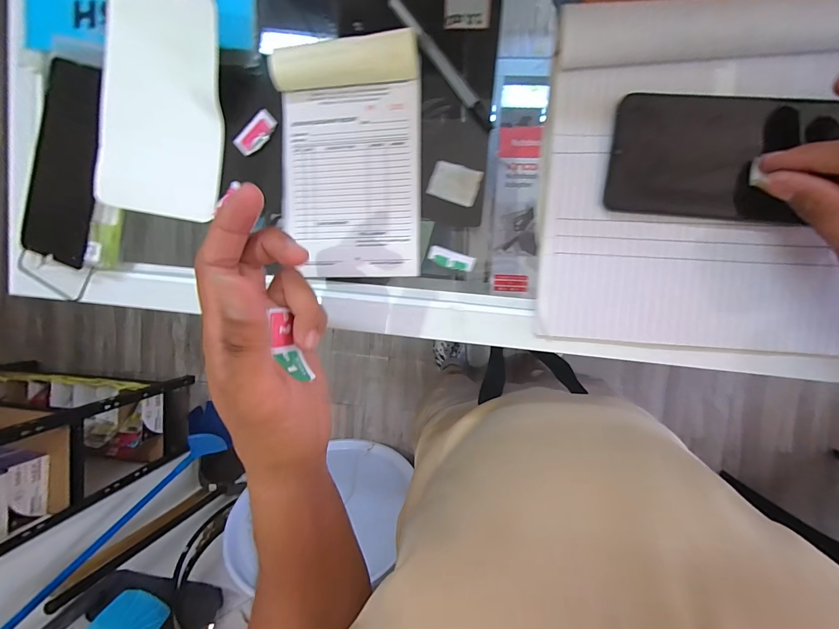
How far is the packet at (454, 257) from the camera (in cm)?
27.5
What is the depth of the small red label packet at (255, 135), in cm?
29.2
